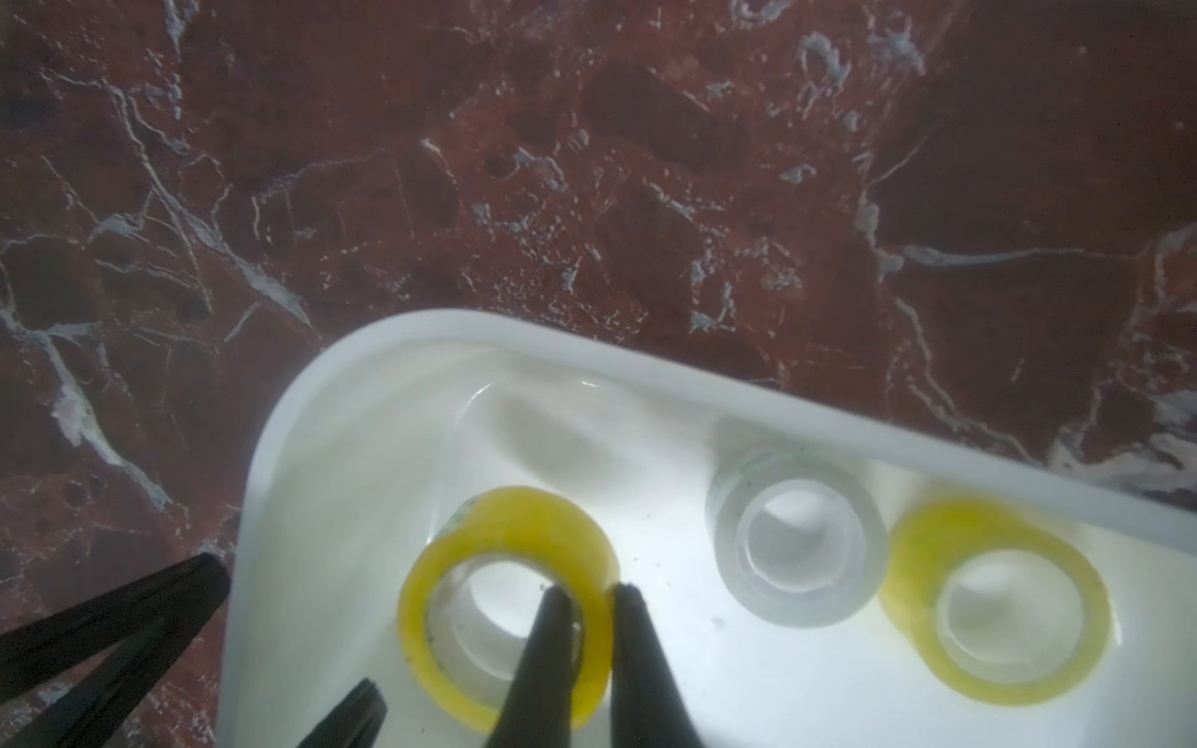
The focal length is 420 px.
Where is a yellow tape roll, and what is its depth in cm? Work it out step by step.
Pixel: (945, 536)
Edges: (947, 685), (1032, 526)
Apparent size = sqrt((1032 - 947)^2 + (685 - 526)^2) = 180 px
Real size: about 4.8 cm
Depth = focal length * real size / apparent size = 420 * 4.8 / 180 = 11.2 cm
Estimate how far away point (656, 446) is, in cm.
13.9
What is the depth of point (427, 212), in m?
0.146
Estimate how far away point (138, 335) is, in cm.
17.0
